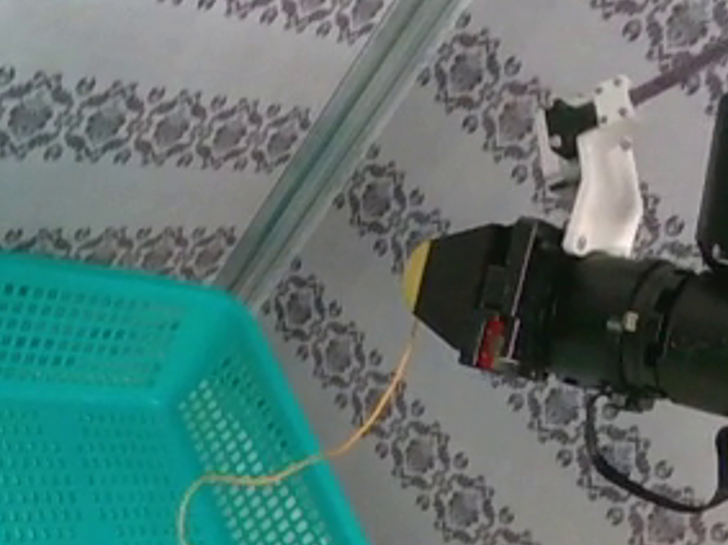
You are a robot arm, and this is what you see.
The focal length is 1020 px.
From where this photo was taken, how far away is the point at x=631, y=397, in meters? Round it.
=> ~0.42 m
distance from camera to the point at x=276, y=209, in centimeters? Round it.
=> ~91 cm
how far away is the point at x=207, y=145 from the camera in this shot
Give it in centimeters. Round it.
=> ~80 cm
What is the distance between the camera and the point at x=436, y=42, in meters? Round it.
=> ~0.82 m
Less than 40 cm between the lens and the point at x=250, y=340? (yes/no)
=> no
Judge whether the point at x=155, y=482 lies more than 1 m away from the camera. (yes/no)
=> no
